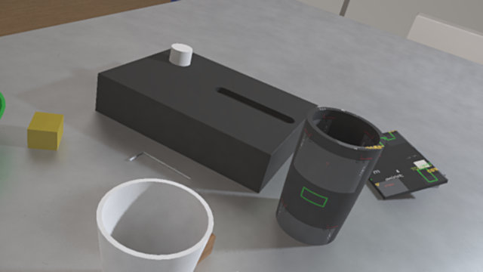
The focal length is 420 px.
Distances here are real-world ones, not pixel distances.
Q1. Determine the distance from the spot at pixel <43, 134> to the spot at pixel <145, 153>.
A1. 99 mm.

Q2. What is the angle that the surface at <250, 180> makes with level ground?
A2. 90°.

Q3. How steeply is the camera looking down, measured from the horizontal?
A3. 30°.

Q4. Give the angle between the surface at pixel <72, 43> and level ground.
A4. 0°.

